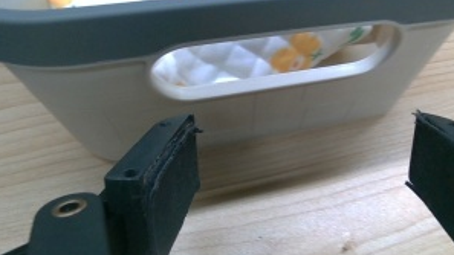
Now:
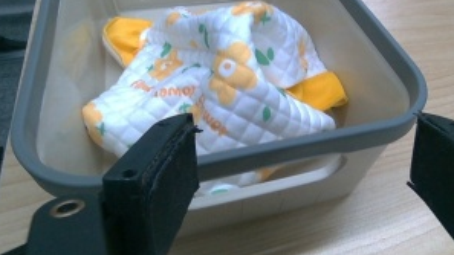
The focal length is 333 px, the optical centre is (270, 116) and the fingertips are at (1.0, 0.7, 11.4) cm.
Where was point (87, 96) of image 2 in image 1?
out of view
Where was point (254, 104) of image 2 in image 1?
out of view
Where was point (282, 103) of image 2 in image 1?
out of view
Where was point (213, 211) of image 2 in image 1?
[217, 110]
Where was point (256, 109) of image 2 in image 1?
out of view
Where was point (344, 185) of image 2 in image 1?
[383, 98]
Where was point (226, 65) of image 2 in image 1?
out of view
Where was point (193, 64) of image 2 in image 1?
out of view
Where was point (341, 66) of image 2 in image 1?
out of view
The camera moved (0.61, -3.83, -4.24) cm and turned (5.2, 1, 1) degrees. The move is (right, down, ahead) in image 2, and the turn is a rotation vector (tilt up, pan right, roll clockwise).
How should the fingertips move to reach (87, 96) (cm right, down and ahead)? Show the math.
Match in image 1: out of view, so can't triangulate
Estimated depth ~ 21.6 cm
Right of the camera = (x - centre x) * depth / focal length = (87 - 270) * 21.6 / 333 = -11.9 cm
Down from the camera = (y - centre y) * depth / focal length = (96 - 116) * 21.6 / 333 = -1.3 cm
Offset = (right, down, depth) - fingertips = (-11.9, -1.3, 21.6) - (1.0, 0.7, 11.4) = (-12.9, -2.0, 10.2) cm
Between the fingers? no
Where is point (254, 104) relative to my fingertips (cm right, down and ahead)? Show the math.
Match in image 1: out of view, so can't triangulate
Estimated depth ~ 16.8 cm
Right of the camera = (x - centre x) * depth / focal length = (254 - 270) * 16.8 / 333 = -0.8 cm
Down from the camera = (y - centre y) * depth / focal length = (104 - 116) * 16.8 / 333 = -0.6 cm
Offset = (right, down, depth) - fingertips = (-0.8, -0.6, 16.8) - (1.0, 0.7, 11.4) = (-1.8, -1.3, 5.4) cm
Between the fingers? no
